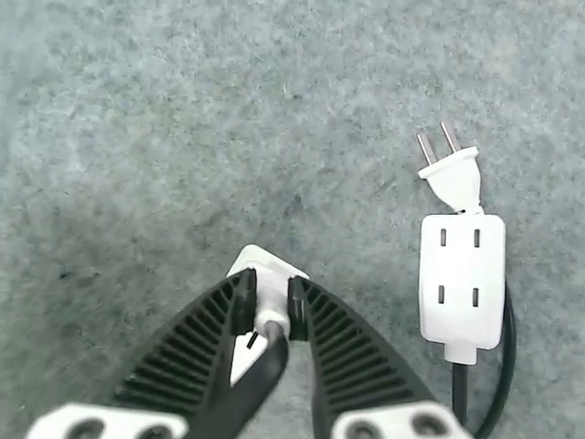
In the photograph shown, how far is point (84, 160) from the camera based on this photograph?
0.191 metres

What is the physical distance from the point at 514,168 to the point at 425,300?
80 mm

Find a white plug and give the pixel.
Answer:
[267,263]

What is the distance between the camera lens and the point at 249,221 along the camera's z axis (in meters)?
0.185

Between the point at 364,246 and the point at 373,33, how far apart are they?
0.106 metres

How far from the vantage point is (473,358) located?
158mm

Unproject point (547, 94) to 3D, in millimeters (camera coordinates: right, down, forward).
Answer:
(125, -58, 201)

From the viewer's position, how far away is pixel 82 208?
185 millimetres

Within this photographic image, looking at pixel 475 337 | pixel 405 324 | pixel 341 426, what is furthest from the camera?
pixel 405 324

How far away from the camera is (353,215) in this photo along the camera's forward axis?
7.33 inches

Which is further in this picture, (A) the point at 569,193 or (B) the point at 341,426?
(A) the point at 569,193

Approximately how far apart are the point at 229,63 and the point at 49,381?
0.523ft

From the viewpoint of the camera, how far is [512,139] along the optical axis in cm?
19.6

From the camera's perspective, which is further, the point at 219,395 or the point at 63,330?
the point at 63,330

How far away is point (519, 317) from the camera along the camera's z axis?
178mm

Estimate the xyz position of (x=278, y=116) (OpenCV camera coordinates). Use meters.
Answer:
(-0.005, -0.047, 0.196)

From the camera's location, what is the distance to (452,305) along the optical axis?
0.521ft

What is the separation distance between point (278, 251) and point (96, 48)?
0.435 ft
